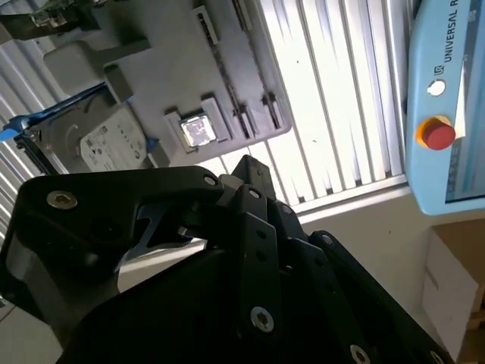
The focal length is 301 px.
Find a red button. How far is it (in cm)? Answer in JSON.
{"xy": [437, 134], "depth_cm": 31.2}
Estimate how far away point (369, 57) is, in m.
0.324
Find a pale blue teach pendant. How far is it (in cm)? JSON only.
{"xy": [443, 99], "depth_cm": 31.2}
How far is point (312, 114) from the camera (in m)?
0.359
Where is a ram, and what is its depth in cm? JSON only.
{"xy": [49, 15], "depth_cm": 24.0}
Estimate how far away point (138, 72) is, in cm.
33.0
